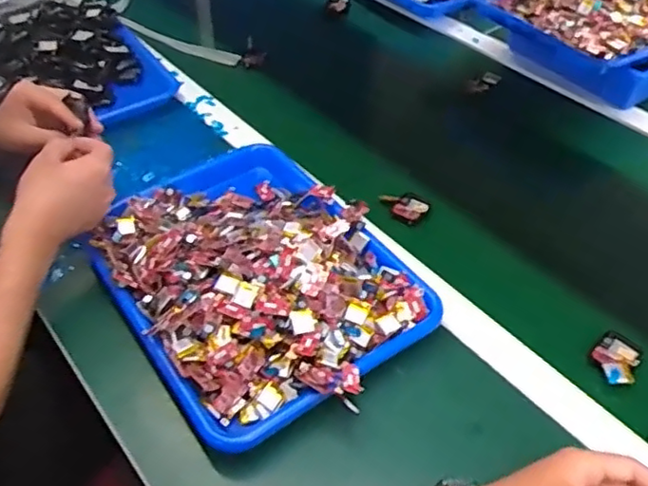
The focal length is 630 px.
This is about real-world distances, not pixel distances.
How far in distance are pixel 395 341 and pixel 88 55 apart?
0.63 metres

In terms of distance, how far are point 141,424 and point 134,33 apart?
2.106ft

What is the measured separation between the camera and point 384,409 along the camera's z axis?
1.836ft

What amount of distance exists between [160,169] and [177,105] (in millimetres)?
114

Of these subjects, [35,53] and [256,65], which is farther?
[256,65]

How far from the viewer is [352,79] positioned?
102.3cm

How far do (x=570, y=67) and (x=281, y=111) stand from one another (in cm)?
42.8

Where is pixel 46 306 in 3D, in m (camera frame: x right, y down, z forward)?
(-0.279, 0.063, 0.635)

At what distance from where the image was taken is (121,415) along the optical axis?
0.59 metres

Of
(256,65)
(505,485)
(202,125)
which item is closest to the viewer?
(505,485)

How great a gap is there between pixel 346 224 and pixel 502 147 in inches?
21.99

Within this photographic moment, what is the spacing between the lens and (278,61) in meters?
0.96

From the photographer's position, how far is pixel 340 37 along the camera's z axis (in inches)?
40.14

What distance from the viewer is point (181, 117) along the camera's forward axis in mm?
825

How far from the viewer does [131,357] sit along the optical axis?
61.4 cm

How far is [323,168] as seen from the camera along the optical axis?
1.07 m

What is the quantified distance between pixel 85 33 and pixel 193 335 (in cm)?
57.1

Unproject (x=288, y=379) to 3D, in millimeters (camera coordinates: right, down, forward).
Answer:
(-30, 116, 540)

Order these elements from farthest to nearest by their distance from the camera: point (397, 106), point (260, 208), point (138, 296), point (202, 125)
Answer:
point (397, 106) → point (202, 125) → point (260, 208) → point (138, 296)

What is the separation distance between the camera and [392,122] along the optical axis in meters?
1.06

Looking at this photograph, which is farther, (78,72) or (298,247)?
(78,72)

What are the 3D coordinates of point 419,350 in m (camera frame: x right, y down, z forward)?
(0.085, 0.096, 0.564)
